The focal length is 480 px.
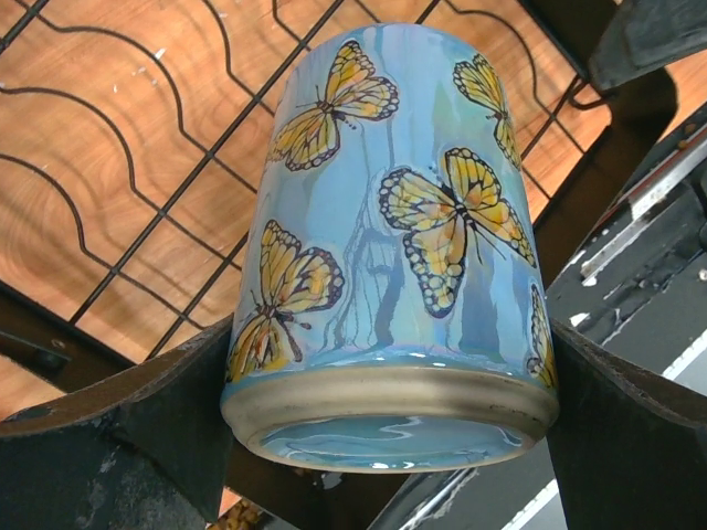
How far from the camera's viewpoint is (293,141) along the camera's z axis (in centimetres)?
12.6

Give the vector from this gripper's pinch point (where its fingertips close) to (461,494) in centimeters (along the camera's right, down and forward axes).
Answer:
(5.7, 13.0, 15.3)

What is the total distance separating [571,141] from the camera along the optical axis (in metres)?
0.277

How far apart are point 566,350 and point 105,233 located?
227 mm

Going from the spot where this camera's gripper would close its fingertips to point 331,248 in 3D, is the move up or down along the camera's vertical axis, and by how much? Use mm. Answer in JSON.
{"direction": "up", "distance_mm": 22}

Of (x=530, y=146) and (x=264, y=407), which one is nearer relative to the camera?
(x=264, y=407)

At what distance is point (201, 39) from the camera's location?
0.250 m

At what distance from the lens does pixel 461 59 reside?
134 millimetres

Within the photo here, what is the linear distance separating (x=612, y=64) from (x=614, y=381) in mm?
122

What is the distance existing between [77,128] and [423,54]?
0.623 feet

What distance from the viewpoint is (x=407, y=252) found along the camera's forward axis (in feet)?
0.319

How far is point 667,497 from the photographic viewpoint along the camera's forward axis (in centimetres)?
7.0

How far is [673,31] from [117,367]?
0.253m

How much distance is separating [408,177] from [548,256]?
170 millimetres

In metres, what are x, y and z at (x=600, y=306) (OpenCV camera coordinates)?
(0.170, 0.029, 0.313)

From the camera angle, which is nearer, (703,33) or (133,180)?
(703,33)

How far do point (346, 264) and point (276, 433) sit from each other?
0.037 metres

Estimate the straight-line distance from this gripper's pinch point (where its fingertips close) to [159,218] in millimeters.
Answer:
142

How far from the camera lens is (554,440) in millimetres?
120

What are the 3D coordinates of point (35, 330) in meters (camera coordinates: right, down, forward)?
(-0.128, 0.027, 0.204)

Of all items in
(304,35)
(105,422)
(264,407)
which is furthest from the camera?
(304,35)

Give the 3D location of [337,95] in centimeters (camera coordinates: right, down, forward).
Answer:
(-0.4, -4.4, 12.6)

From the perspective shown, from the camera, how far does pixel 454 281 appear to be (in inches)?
3.75

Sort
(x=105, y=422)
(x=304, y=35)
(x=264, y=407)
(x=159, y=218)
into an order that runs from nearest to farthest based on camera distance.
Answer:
(x=105, y=422)
(x=264, y=407)
(x=159, y=218)
(x=304, y=35)

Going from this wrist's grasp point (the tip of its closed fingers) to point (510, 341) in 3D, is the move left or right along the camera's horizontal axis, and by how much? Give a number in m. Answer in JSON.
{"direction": "right", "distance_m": 0.019}

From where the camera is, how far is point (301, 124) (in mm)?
128

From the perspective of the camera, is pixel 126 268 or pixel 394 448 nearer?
pixel 394 448
